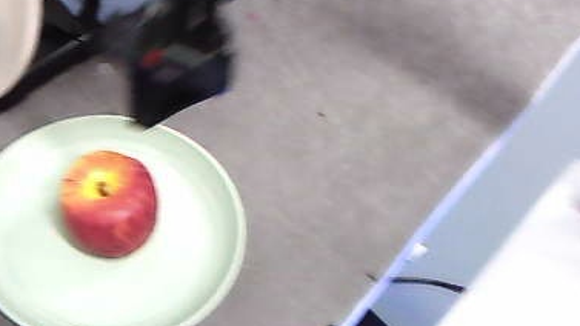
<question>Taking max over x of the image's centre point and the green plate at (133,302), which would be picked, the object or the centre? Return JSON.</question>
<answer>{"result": "the centre"}</answer>
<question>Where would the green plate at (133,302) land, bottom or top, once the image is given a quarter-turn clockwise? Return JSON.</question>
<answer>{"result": "top"}</answer>
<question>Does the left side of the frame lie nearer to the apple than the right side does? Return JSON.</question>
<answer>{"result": "yes"}</answer>
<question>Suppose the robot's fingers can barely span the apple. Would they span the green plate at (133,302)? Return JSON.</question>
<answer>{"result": "no"}</answer>
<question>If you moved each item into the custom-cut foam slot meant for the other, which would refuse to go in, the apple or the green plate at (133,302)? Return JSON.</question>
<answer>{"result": "the green plate"}</answer>
